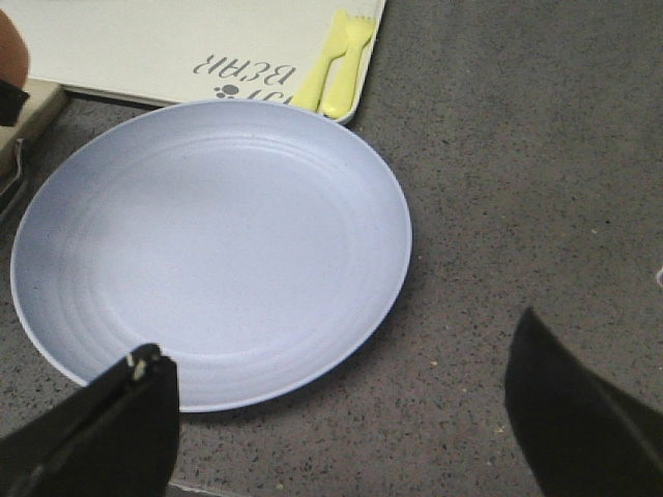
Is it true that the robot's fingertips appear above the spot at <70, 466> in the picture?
Yes

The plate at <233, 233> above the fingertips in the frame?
Yes

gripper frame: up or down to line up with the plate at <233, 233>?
Down

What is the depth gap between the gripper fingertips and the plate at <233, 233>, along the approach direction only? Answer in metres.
0.214 metres

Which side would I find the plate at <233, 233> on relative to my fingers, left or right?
Left

